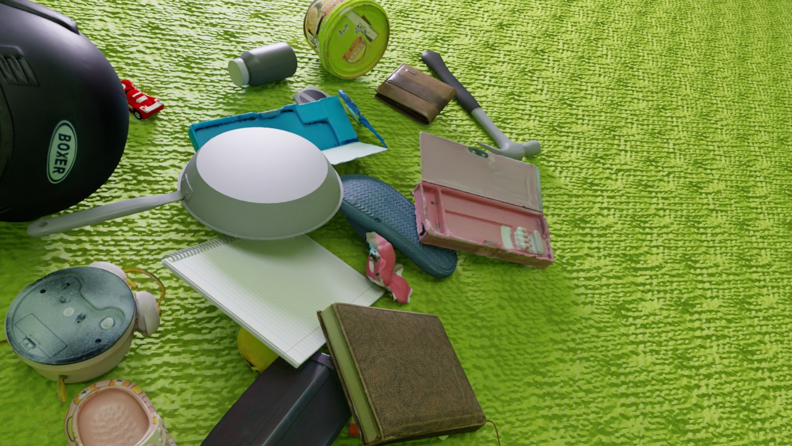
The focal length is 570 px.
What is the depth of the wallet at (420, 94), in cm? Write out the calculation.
Opposite edges: (387, 78), (443, 109)
True span: about 11.5 cm
Span in pixels = sqrt((443 - 387)^2 + (109 - 78)^2) = 64 px
Distance = focal length * true span / span in pixels = 570 * 11.5 / 64 = 102.4 cm
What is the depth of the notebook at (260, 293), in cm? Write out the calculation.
Opposite edges: (173, 251), (308, 358)
True span: about 20.1 cm
Span in pixels = sqrt((308 - 173)^2 + (358 - 251)^2) = 172 px
Distance = focal length * true span / span in pixels = 570 * 20.1 / 172 = 66.6 cm
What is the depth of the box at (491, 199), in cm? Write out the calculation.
Opposite edges: (412, 193), (546, 221)
True span: about 20.4 cm
Span in pixels = sqrt((546 - 412)^2 + (221 - 193)^2) = 137 px
Distance = focal length * true span / span in pixels = 570 * 20.4 / 137 = 84.9 cm
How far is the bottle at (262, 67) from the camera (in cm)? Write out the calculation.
Opposite edges: (229, 75), (296, 57)
True span: about 11.5 cm
Span in pixels = sqrt((296 - 229)^2 + (75 - 57)^2) = 69 px
Distance = focal length * true span / span in pixels = 570 * 11.5 / 69 = 95.0 cm
